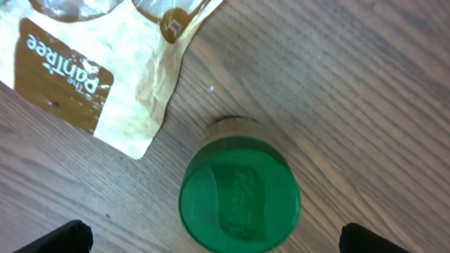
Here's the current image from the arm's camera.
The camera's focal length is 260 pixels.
Operator: Could you tell me the side and height adjustment to line the gripper up with the packet at pixel column 84, row 54? Report lengths in centimeters. Positive means right and down.
Robot: [-9.3, -5.3]
Operator: In the direction the fingers point, how far is the packet at pixel column 84, row 54 ahead of the jaws? Report lengths in centimeters.
Robot: 10.9
